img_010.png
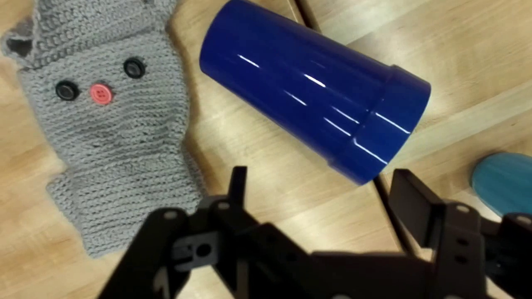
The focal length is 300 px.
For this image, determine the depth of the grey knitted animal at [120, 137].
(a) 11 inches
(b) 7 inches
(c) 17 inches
a
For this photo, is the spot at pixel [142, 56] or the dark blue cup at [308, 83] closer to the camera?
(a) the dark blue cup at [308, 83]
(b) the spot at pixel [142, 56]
a
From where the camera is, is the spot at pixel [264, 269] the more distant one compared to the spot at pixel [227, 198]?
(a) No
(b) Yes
a
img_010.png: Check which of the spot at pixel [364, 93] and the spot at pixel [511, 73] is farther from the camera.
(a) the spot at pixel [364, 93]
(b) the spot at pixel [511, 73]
b
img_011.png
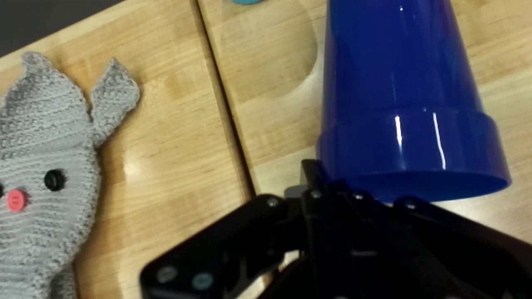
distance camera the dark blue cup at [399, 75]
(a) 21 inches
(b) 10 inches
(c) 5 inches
c
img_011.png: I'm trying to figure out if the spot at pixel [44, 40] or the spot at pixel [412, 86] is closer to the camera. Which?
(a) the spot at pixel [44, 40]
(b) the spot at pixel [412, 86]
b
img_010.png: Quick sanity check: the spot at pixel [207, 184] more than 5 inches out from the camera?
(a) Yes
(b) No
a
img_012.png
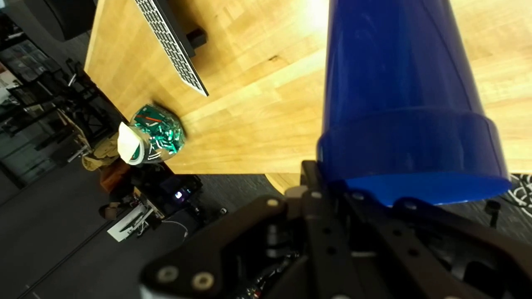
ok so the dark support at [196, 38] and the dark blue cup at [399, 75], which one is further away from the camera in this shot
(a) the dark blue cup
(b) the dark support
b
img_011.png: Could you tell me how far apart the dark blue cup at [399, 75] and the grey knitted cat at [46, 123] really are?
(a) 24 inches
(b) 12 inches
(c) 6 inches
b
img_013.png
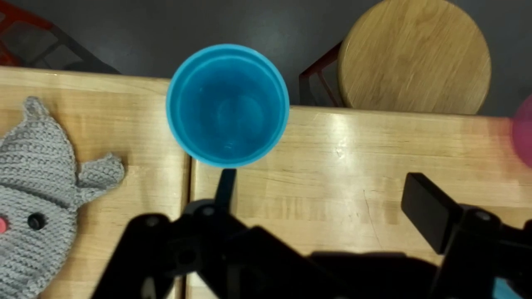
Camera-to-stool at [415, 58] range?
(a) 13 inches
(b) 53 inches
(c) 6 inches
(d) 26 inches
d
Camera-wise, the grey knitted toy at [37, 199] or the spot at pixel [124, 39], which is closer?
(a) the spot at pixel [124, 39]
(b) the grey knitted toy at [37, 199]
b
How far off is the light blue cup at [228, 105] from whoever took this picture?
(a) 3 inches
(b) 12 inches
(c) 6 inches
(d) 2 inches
b
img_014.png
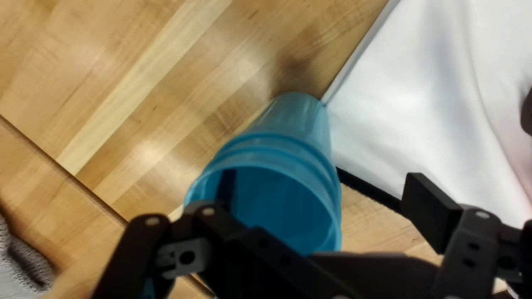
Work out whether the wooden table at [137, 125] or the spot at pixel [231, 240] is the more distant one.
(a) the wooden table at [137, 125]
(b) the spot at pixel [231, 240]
a
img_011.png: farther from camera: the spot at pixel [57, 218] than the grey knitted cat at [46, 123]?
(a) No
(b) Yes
a
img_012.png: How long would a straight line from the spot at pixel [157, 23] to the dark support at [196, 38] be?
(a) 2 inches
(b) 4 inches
b
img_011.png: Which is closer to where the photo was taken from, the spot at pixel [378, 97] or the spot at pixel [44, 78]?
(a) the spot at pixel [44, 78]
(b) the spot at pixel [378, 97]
b
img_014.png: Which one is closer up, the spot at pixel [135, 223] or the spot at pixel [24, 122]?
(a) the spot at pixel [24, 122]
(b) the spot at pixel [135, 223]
b
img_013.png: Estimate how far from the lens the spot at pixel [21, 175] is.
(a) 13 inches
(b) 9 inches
a
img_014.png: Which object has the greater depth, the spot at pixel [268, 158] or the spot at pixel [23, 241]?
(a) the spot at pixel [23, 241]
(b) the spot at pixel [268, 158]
a
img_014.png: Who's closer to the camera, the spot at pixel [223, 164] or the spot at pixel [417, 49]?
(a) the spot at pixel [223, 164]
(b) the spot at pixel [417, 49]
a
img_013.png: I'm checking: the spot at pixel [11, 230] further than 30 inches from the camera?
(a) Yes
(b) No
b
